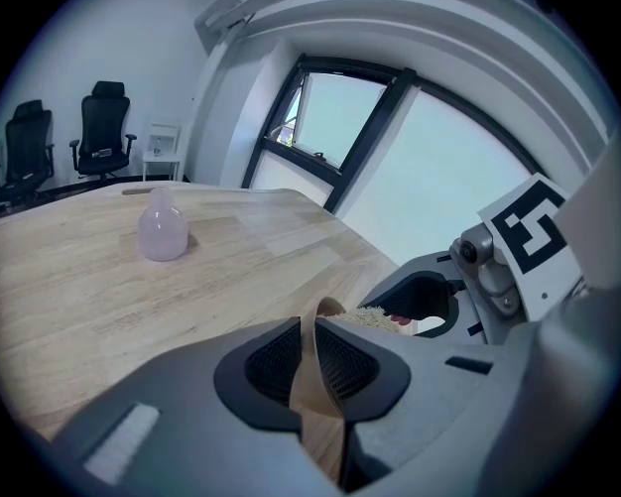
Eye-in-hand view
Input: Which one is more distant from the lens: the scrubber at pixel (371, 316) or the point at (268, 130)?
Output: The point at (268, 130).
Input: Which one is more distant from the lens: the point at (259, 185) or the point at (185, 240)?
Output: The point at (259, 185).
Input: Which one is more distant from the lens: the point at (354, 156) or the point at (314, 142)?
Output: The point at (314, 142).
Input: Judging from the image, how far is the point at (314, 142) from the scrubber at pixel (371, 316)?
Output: Approx. 150.8 centimeters.
